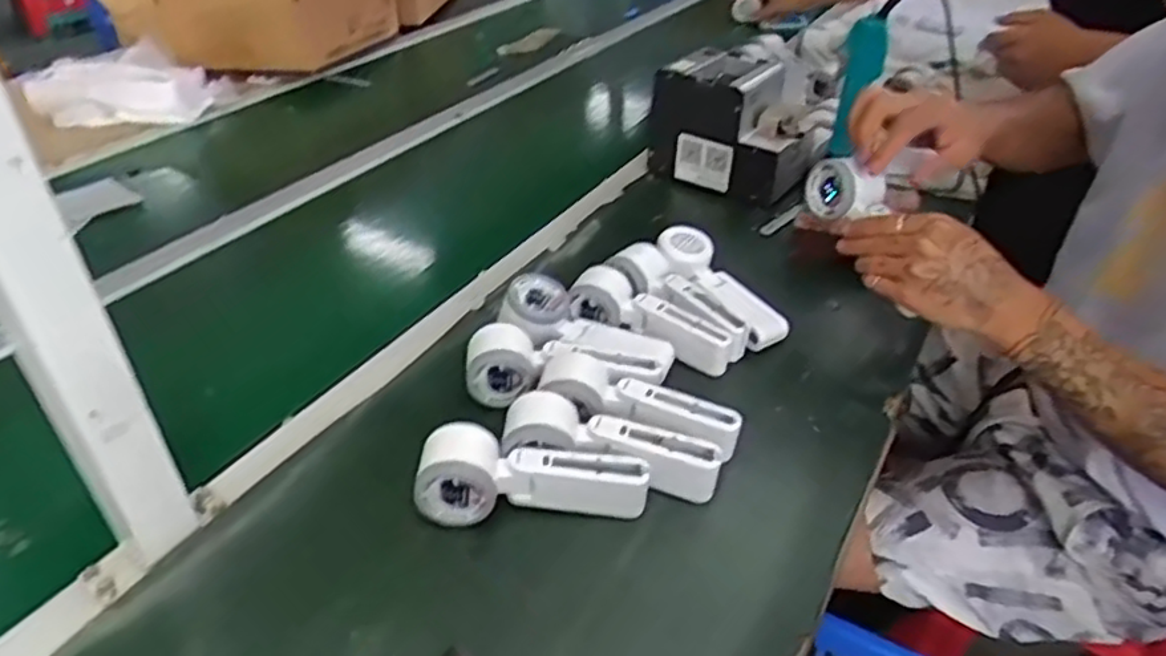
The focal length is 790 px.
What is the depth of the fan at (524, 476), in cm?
58.2
